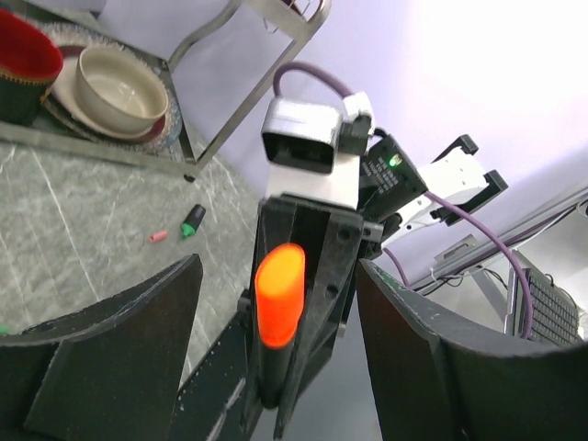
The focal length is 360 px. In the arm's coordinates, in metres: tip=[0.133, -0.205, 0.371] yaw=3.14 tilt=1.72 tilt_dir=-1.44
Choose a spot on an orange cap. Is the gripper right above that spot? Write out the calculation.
Orange cap: at (278, 295)
Going straight down, the gripper lands at: (278, 265)
Offset right in the picture ≈ -0.001 m
Offset up in the picture ≈ -0.019 m
Picture right, in the arm's axes = (cos(yaw), sin(yaw)) = (cos(3.14), sin(3.14)) = (-1.000, 0.002)
Picture up, in the arm's axes = (-sin(yaw), cos(yaw)) = (-0.002, -1.000)
Move = offset right * picture right + offset up * picture up = -0.001 * (-1.000, 0.002) + (-0.019) * (-0.002, -1.000) = (0.001, 0.019) m
New position = tip + move = (0.133, -0.205) + (0.001, 0.019) = (0.134, -0.186) m
Distance to move = sqrt(0.001^2 + 0.019^2) = 0.019 m
Lined up (within 0.02 m)? 0.019 < 0.02, so yes
